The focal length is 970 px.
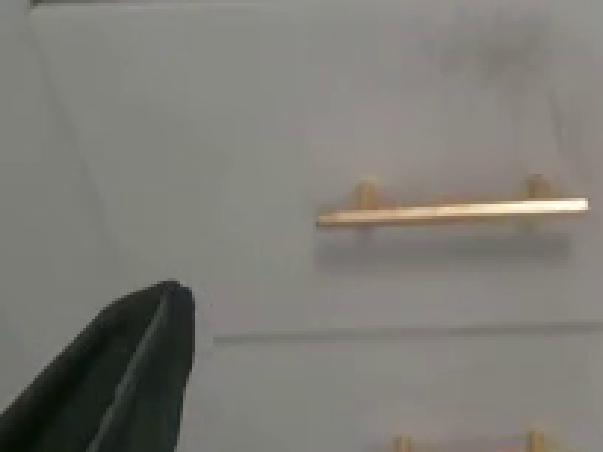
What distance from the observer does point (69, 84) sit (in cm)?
53.9

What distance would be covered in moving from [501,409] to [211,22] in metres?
0.32

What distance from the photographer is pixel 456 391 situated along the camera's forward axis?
0.64m

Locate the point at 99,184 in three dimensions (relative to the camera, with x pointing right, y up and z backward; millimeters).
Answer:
(-109, 20, -577)

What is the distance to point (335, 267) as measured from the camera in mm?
590

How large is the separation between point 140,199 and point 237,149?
0.229 feet

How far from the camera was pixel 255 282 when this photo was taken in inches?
23.83

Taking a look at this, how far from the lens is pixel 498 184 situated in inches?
21.18

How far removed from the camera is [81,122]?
1.814 ft

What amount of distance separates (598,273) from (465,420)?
15.8 centimetres

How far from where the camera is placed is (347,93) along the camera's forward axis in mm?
518

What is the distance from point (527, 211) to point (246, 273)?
0.18m

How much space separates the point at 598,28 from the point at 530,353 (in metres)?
0.23

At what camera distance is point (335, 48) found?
1.653ft

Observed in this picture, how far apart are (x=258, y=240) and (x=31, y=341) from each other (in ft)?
0.60

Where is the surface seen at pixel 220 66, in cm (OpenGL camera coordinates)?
(-3.8, 7.9, -51.9)

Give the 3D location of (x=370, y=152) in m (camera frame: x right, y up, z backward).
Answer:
(0.040, 0.039, -0.538)

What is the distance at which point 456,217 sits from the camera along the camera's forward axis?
20.48 inches
